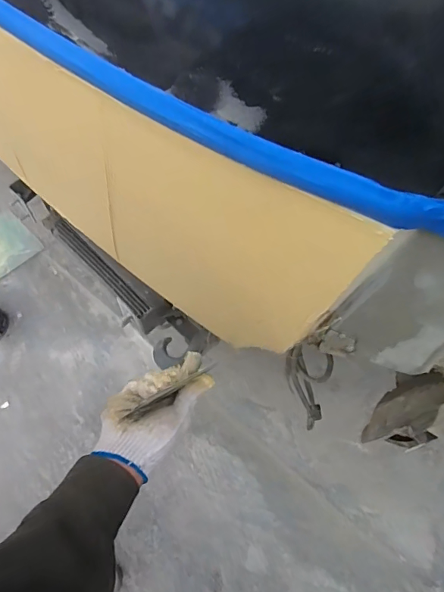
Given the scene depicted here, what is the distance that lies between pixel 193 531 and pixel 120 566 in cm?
20.3

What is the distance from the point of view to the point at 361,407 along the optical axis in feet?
4.118

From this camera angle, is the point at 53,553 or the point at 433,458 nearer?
the point at 53,553

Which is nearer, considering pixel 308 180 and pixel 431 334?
pixel 308 180

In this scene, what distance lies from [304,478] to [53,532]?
1004 millimetres

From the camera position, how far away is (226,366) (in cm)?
134.0

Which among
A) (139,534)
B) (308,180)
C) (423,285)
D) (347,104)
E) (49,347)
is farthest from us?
(49,347)

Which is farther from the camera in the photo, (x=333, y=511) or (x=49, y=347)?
(x=49, y=347)

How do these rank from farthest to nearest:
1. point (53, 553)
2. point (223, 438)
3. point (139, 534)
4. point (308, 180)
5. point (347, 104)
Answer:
1. point (223, 438)
2. point (139, 534)
3. point (53, 553)
4. point (308, 180)
5. point (347, 104)

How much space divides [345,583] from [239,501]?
1.063 feet

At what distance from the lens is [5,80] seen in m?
1.569

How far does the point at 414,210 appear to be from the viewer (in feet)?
0.759

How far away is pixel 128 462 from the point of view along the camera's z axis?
43.8cm

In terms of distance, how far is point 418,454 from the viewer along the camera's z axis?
1.263 m

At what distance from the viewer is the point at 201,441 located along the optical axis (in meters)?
1.288

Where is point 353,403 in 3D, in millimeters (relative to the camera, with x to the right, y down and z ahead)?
(377, 307, 1271)

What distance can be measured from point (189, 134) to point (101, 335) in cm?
127.6

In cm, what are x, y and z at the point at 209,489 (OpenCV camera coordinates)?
(-3.6, 54.0, 123.4)

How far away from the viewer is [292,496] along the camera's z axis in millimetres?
1224

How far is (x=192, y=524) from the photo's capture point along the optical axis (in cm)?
118.7

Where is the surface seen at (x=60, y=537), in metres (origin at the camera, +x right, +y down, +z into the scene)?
(-0.131, 0.197, 0.358)

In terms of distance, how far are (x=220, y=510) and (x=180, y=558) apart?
6.02 inches

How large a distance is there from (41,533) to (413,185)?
1.251ft
